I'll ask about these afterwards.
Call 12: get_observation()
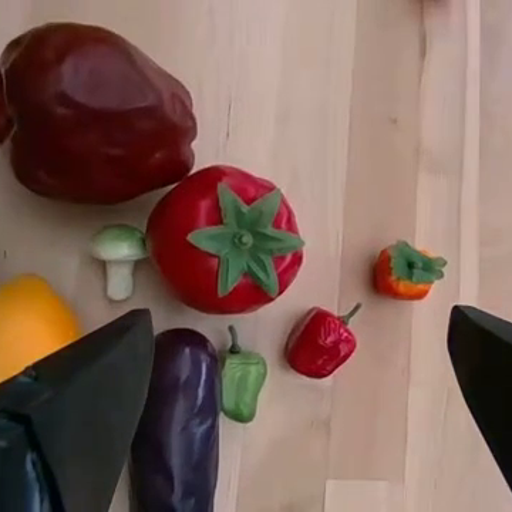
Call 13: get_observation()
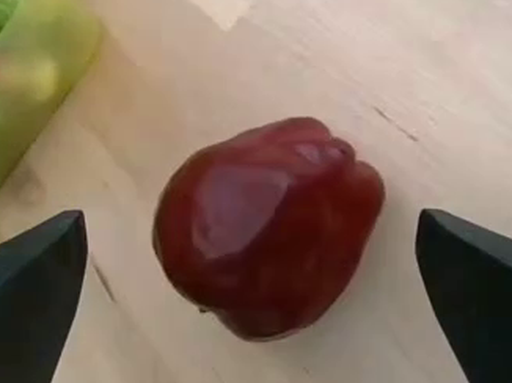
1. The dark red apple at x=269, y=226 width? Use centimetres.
roughly 7.3 cm
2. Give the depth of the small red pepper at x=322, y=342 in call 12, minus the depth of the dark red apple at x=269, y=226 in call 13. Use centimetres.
6.4 cm
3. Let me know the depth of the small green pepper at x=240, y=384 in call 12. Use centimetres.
roughly 21.7 cm
